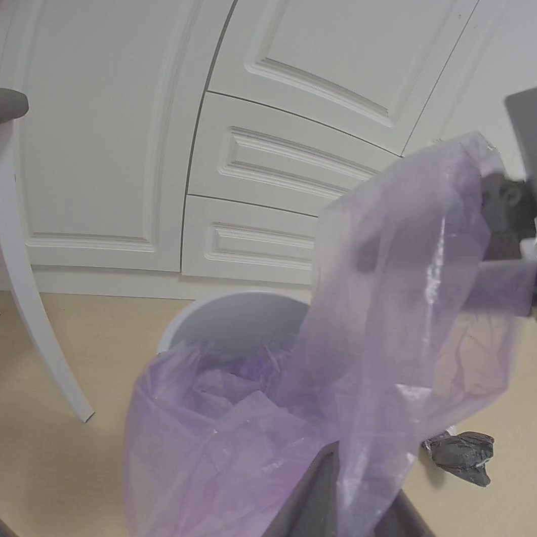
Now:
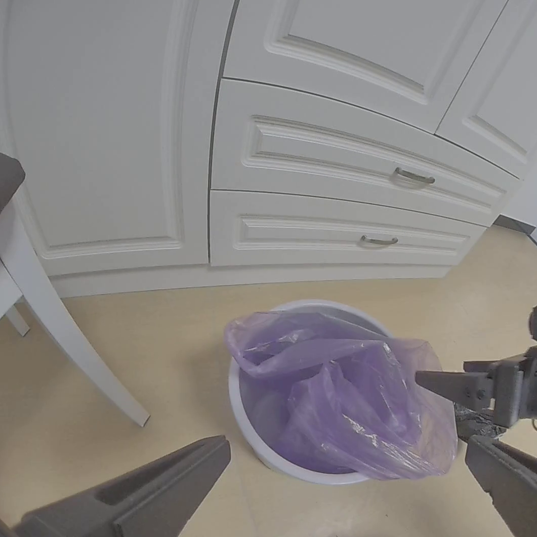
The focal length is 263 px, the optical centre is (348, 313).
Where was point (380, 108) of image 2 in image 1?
[347, 128]
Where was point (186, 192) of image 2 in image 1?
[164, 195]
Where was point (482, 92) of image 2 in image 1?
[443, 117]
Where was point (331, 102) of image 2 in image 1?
[302, 120]
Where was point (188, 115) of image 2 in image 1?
[174, 121]
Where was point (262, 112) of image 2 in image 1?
[240, 124]
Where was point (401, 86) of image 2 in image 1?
[366, 109]
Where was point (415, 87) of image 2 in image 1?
[379, 110]
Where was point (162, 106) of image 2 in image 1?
[153, 111]
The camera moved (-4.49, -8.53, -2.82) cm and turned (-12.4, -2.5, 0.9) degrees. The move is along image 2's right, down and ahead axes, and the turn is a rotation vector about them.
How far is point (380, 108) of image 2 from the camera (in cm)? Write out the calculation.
In image 1: (347, 128)
Lens distortion: too large to triangulate
Depth ≈ 37.9 cm
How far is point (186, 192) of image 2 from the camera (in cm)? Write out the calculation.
In image 1: (164, 195)
Lens distortion: too large to triangulate
Depth ≈ 38.1 cm
